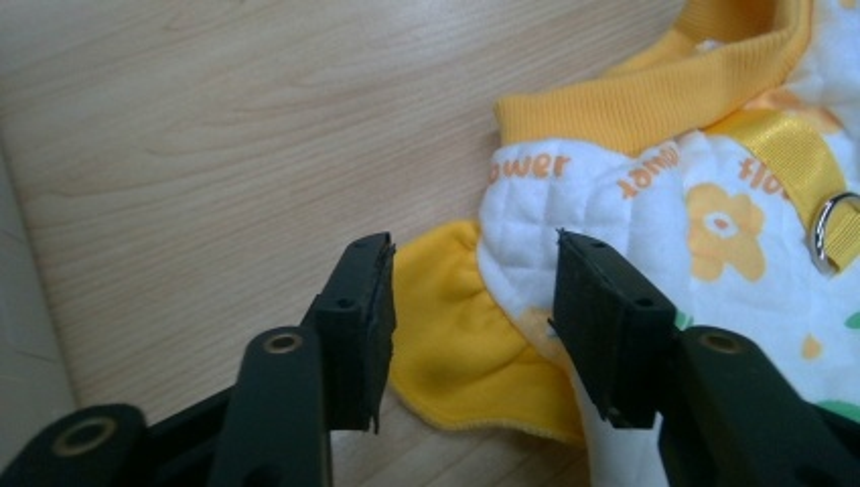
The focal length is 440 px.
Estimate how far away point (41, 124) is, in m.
0.145
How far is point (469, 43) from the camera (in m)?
0.164
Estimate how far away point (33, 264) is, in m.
0.121
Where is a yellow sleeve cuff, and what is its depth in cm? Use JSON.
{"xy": [461, 343], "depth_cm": 11.0}
